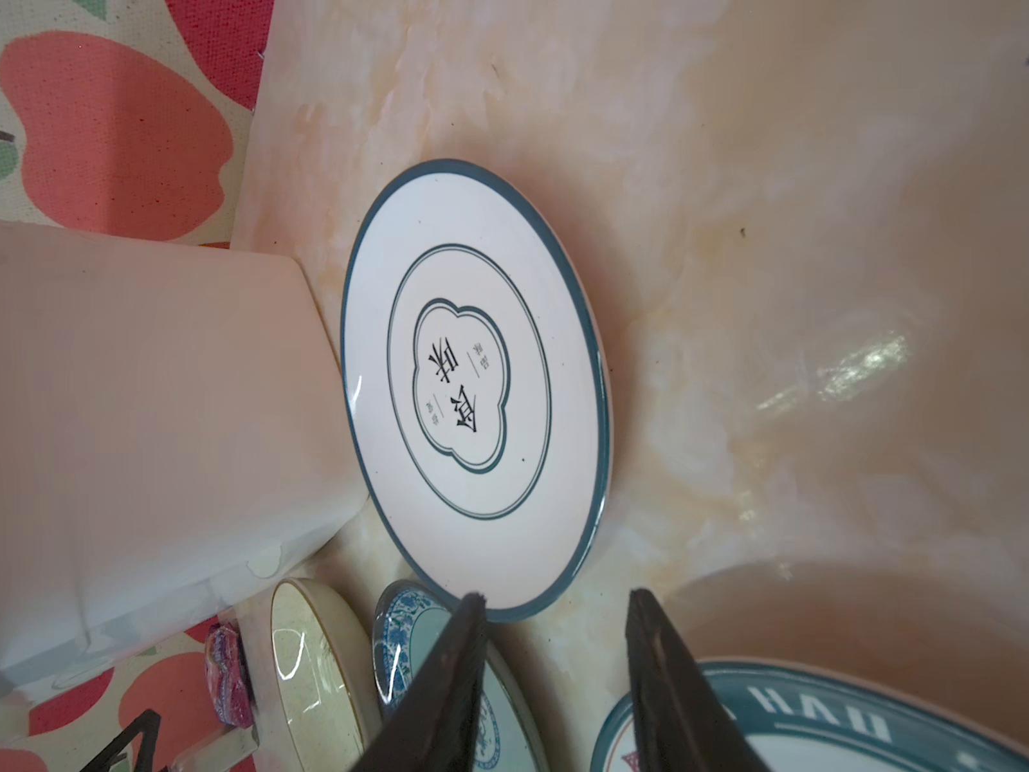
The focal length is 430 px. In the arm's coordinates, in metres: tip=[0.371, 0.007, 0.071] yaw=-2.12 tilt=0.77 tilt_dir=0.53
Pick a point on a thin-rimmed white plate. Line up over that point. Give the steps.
Thin-rimmed white plate: at (471, 394)
Going straight down, the gripper lands at: (673, 523)
Gap right in the image ≈ -0.096 m
Gap up in the image ≈ 0.029 m
Image right, in the arm's axes = (cos(yaw), sin(yaw)) = (cos(-2.12), sin(-2.12)) = (-0.522, -0.853)
Image up, in the arm's axes = (-sin(yaw), cos(yaw)) = (0.853, -0.522)
Move = gap right × image right + gap up × image up = -0.096 × (-0.522, -0.853) + 0.029 × (0.853, -0.522) = (0.075, 0.067) m
Goal = tip + move = (0.371, 0.007) + (0.075, 0.067) = (0.446, 0.074) m
Distance to move = √(0.075² + 0.067²) = 0.101 m
Lined up before the move (within 0.02 m)? 0.101 ≥ 0.02, so no
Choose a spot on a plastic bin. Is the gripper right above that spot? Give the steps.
Plastic bin: at (98, 400)
Going straight down, the gripper lands at: (673, 523)
Gap right in the image ≈ -0.212 m
Gap up in the image ≈ 0.026 m
Image right, in the arm's axes = (cos(yaw), sin(yaw)) = (cos(-2.12), sin(-2.12)) = (-0.522, -0.853)
Image up, in the arm's axes = (-sin(yaw), cos(yaw)) = (0.853, -0.522)
Move = gap right × image right + gap up × image up = -0.212 × (-0.522, -0.853) + 0.026 × (0.853, -0.522) = (0.133, 0.167) m
Goal = tip + move = (0.371, 0.007) + (0.133, 0.167) = (0.504, 0.174) m
Distance to move = √(0.133² + 0.167²) = 0.213 m
Lined up (within 0.02 m)? 0.213 ≥ 0.02, so no
